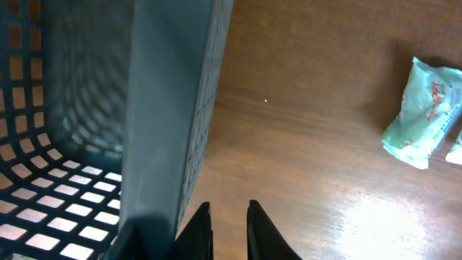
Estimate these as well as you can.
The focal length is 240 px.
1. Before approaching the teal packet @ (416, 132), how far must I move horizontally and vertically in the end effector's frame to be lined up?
right 20.5 centimeters; down 4.3 centimeters
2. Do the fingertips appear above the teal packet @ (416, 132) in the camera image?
no
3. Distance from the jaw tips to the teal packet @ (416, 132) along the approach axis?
approximately 16.0 centimeters
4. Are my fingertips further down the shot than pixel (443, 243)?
no
